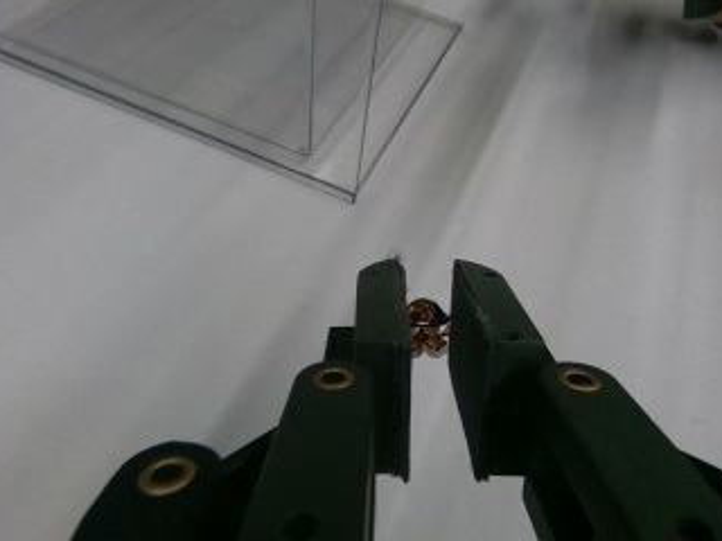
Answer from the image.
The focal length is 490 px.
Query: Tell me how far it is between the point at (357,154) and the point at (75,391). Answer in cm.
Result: Approximately 14.2 centimeters.
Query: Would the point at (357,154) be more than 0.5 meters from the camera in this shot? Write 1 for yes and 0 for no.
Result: 0
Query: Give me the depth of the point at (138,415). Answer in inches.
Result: Close to 6.0 inches.
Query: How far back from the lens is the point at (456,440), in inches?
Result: 6.2 inches.
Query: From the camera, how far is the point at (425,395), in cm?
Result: Looks like 16.4 centimeters.
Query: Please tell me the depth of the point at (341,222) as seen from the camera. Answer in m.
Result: I'd estimate 0.201 meters.
